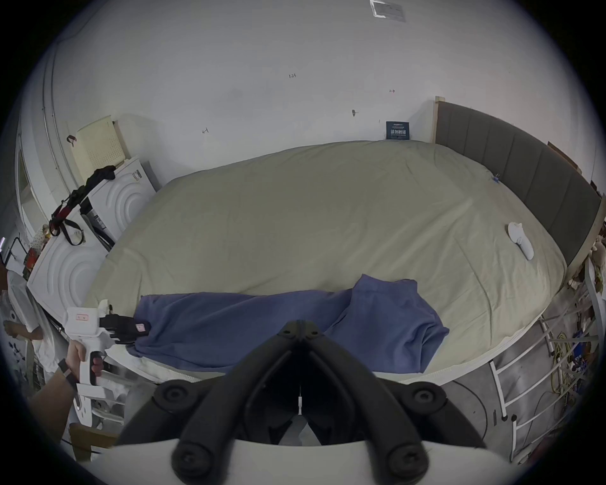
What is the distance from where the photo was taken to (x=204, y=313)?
286 mm

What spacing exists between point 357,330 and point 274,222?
1.170 feet

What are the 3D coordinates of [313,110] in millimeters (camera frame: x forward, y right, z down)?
(915, 64, -809)

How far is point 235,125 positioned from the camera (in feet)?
3.154

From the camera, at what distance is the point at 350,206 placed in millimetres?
487

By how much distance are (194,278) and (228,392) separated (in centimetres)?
42.5

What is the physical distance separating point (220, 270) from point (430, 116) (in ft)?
4.964

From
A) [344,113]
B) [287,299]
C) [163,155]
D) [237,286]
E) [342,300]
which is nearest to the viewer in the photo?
[342,300]

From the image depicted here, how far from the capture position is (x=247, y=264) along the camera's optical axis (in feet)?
1.304

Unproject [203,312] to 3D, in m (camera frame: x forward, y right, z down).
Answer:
(0.287, -0.185, 0.130)

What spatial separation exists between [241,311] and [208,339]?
0.081m

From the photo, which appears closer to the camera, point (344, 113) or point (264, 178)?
point (264, 178)

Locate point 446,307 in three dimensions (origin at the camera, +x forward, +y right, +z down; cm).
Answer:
(24.5, 26.0, 11.7)

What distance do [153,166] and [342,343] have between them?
1746 millimetres

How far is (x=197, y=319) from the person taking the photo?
27.5 cm

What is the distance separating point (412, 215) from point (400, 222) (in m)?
0.051

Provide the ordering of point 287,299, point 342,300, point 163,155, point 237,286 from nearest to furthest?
point 342,300 < point 287,299 < point 237,286 < point 163,155

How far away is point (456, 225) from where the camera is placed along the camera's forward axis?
0.371 metres

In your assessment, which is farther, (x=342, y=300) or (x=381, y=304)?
(x=342, y=300)

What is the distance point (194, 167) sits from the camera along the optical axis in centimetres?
114.0

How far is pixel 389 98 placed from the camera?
2.684ft

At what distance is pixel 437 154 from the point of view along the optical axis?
0.698 metres

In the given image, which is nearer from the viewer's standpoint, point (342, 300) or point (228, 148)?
point (342, 300)
